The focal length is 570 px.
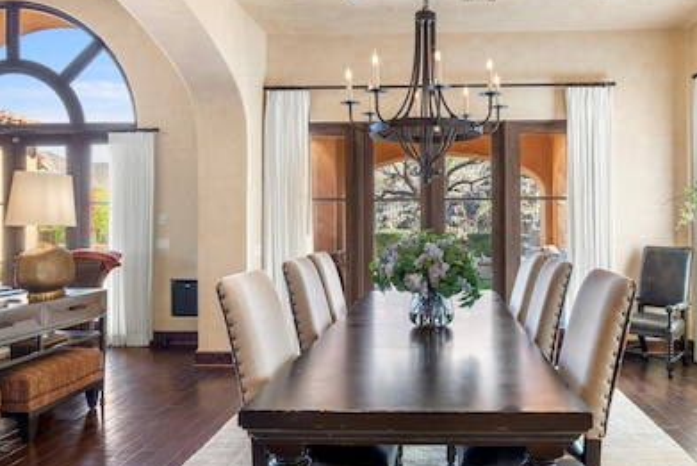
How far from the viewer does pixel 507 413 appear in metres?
1.49

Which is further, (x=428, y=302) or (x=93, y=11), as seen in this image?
(x=93, y=11)

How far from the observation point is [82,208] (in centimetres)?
637

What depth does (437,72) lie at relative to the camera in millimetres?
2664

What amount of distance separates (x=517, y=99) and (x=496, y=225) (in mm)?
1230

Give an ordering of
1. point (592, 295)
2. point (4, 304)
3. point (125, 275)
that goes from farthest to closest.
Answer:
point (125, 275) → point (4, 304) → point (592, 295)

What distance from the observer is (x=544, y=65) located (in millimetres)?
5235

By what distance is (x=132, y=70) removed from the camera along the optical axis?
20.3ft

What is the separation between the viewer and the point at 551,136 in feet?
17.3

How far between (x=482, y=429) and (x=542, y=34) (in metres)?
4.68

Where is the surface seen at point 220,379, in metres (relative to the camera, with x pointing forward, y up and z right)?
(4.91, -1.19, -1.02)

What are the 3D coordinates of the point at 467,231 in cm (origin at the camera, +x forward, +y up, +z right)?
(552, 2, 118)

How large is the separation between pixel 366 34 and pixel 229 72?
4.84 ft

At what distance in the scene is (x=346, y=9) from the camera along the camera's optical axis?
16.3 feet

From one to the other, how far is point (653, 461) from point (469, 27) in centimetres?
396

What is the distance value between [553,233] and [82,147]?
4.90m

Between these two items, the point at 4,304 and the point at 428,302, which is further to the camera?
the point at 4,304

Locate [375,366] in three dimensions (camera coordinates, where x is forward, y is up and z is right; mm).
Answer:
(2007, -462, 101)

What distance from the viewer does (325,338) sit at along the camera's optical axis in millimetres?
2512

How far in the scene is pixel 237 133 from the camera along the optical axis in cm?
528

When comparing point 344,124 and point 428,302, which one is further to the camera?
point 344,124

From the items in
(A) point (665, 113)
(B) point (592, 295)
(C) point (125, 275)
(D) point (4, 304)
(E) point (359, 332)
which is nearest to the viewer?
(B) point (592, 295)

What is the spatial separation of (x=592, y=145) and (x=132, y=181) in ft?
15.0
